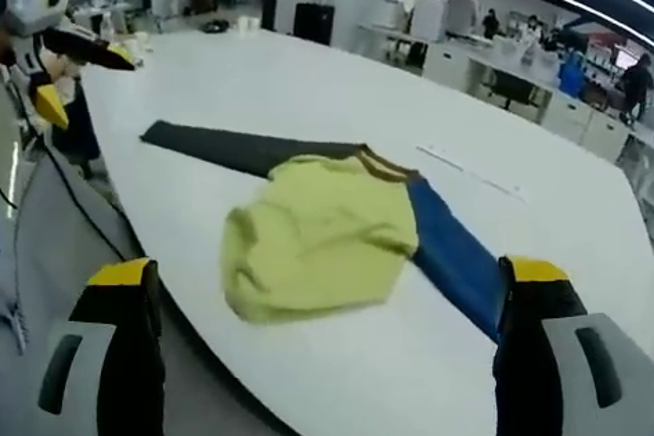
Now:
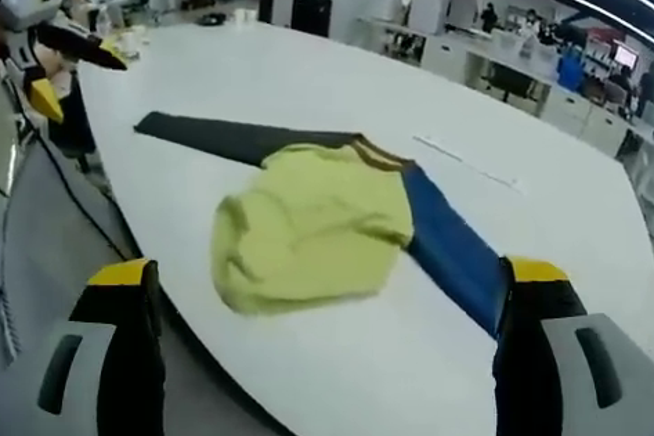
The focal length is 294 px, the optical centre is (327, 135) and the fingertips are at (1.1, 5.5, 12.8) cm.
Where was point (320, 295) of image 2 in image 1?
[327, 304]
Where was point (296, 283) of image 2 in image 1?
[304, 292]
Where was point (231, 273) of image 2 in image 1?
[241, 283]
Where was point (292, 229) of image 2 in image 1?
[300, 240]
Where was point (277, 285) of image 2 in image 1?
[285, 295]
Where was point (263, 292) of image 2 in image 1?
[271, 302]
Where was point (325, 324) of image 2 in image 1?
[332, 332]
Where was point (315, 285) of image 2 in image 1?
[323, 295]
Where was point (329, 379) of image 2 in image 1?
[336, 386]
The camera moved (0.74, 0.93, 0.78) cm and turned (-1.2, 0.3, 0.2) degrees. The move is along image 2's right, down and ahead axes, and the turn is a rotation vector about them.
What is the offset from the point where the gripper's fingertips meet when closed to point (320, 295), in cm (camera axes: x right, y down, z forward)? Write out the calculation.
Same point in image 1: (327, 304)
Lens distortion: too large to triangulate
Depth ~ 28.5 cm
Right of the camera ~ -0.8 cm
Down from the camera ~ 17.3 cm
Offset = (right, down, depth) - fingertips = (-0.8, 17.3, 28.5) - (1.1, 5.5, 12.8) = (-1.9, 11.8, 15.7) cm
Between the fingers? no
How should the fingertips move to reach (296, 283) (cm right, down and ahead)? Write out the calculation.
Same point in image 1: (304, 292)
Lens distortion: too large to triangulate
Depth ~ 29.1 cm
Right of the camera ~ -3.4 cm
Down from the camera ~ 16.1 cm
Offset = (right, down, depth) - fingertips = (-3.4, 16.1, 29.1) - (1.1, 5.5, 12.8) = (-4.5, 10.6, 16.3) cm
Between the fingers? no
